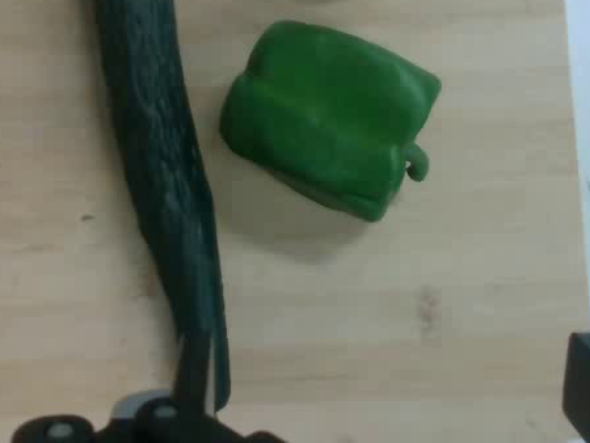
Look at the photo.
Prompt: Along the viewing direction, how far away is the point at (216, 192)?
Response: 32.7 cm.

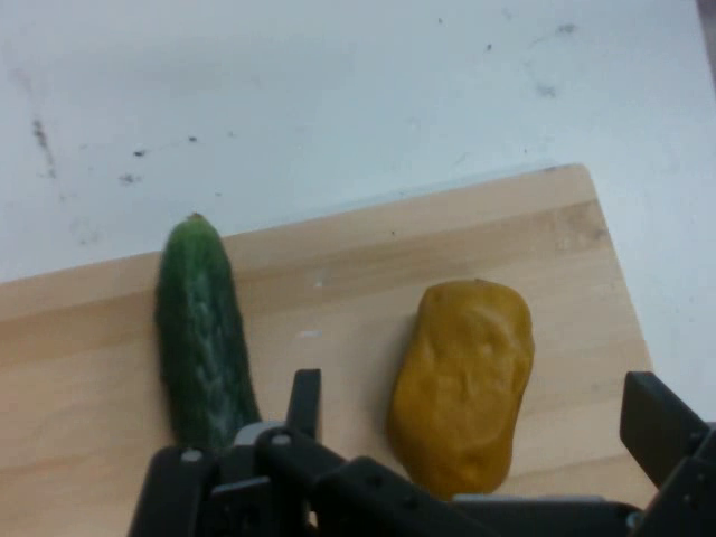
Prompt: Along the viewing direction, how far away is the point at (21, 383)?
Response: 29.1 cm.

